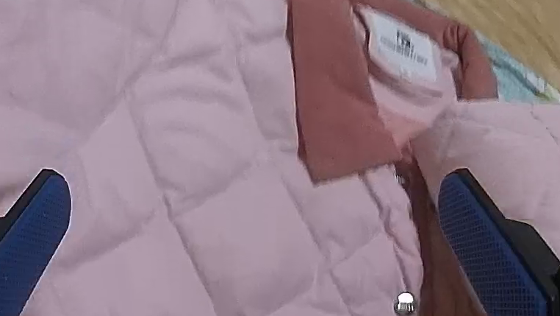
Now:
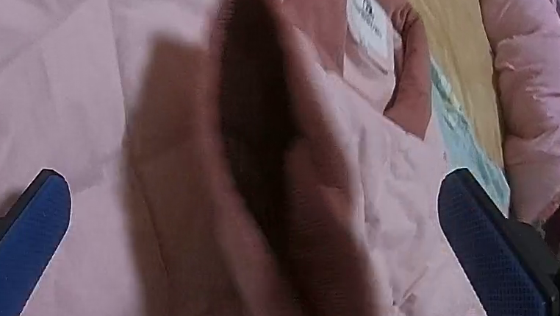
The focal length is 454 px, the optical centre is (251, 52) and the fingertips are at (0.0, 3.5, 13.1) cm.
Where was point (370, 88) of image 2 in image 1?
[423, 114]
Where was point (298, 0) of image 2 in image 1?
[305, 63]
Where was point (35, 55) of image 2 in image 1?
[74, 157]
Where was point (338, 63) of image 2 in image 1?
[370, 104]
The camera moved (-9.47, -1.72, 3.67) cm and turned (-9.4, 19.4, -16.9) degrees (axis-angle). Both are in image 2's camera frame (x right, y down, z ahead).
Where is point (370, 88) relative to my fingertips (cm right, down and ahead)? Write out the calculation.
Match in image 1: (423, 114)
Lens distortion: small
Without the rotation = (423, 114) rotated by (9.4, -19.4, 16.9) degrees = (250, 60)
Parallax in x = 250 − 370 = -120 px
Pixels from centre = 250 − 251 = -1 px
Depth = (focal length × move right − pixels from centre × move ahead) ÷ parallax = (454 × (-9.47) − (-1) × 3.67) ÷ (-120) = (-4299.38 − (-3.67)) ÷ (-120) = -4295.71 ÷ (-120) = 35.8 cm
Right of the camera ≈ 9.6 cm
Down from the camera ≈ 3.0 cm
From the fingertips = (right, down, depth) − fingertips = (9.6, 3.0, 35.8) − (0.0, 3.5, 13.1) = (9.6, -0.5, 22.7) cm
Between the fingers? no
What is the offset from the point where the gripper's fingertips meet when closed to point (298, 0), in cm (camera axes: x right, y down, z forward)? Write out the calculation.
Match in image 1: (305, 63)
Lens distortion: small
Without the rotation = (305, 63) rotated by (9.4, -19.4, 16.9) degrees = (157, -19)
Parallax in x = 157 − 298 = -141 px
Pixels from centre = 157 − 251 = -94 px
Depth = (focal length × move right − pixels from centre × move ahead) ÷ parallax = (454 × (-9.47) − (-94) × 3.67) ÷ (-141) = (-4299.38 − (-344.98)) ÷ (-141) = -3954.4 ÷ (-141) = 28.0 cm
Right of the camera = (x − centre x) × depth ÷ focal length = (298 − 251) × 28.0 ÷ 454 = 2.9 cm
Down from the camera = (y − centre y) × depth ÷ focal length = (0 − 52) × 28.0 ÷ 454 = -3.2 cm
From the fingertips = (right, down, depth) − fingertips = (2.9, -3.2, 28.0) − (0.0, 3.5, 13.1) = (2.9, -6.7, 14.9) cm
Between the fingers? no
